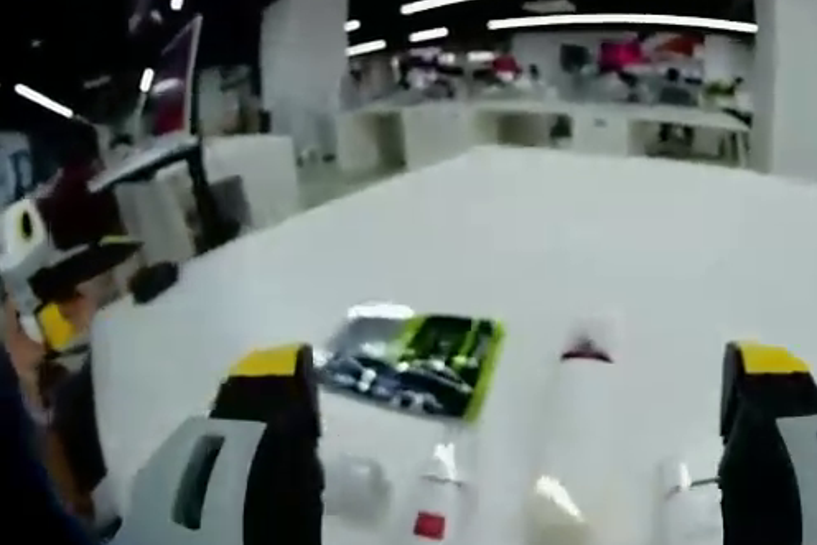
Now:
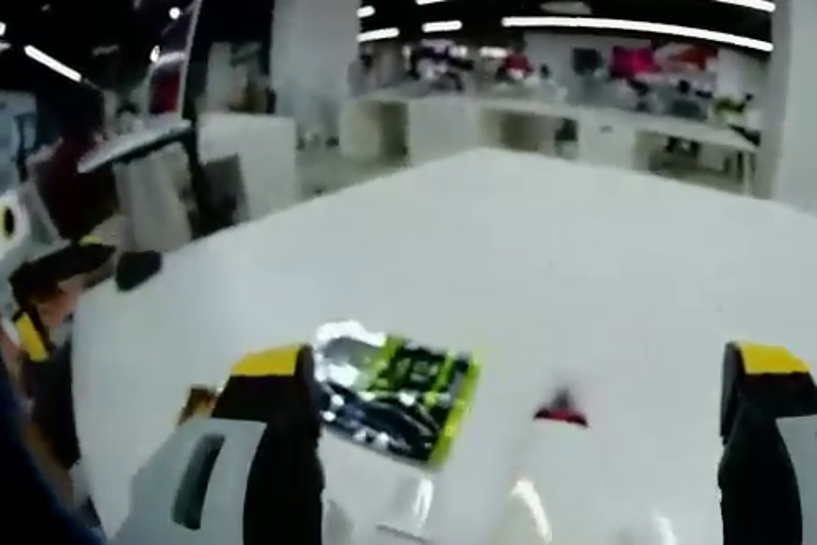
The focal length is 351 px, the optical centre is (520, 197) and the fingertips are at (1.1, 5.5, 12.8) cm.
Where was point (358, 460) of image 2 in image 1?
[394, 423]
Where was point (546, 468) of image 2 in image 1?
[575, 410]
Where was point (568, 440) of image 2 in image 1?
[595, 378]
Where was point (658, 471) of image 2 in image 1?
[680, 407]
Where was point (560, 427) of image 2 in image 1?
[586, 364]
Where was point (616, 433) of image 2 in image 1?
[637, 378]
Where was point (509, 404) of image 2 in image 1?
[535, 359]
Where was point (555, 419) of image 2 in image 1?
[581, 357]
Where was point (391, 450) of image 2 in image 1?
[426, 410]
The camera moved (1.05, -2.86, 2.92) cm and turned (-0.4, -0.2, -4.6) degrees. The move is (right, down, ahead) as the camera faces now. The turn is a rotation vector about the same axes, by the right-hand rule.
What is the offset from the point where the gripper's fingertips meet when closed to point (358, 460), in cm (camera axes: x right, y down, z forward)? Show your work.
Match in image 1: (394, 423)
Lens distortion: too large to triangulate
Depth by eye ~ 16.9 cm
Right of the camera ~ -11.1 cm
Down from the camera ~ 18.0 cm
From the fingertips = (right, down, depth) - fingertips = (-11.1, 18.0, 16.9) - (1.1, 5.5, 12.8) = (-12.2, 12.5, 4.1) cm
Between the fingers? no
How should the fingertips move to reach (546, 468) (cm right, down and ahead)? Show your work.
Match in image 1: (575, 410)
Lens distortion: too large to triangulate
Depth by eye ~ 17.3 cm
Right of the camera ~ 1.6 cm
Down from the camera ~ 17.2 cm
From the fingertips = (right, down, depth) - fingertips = (1.6, 17.2, 17.3) - (1.1, 5.5, 12.8) = (0.5, 11.7, 4.5) cm
Between the fingers? no
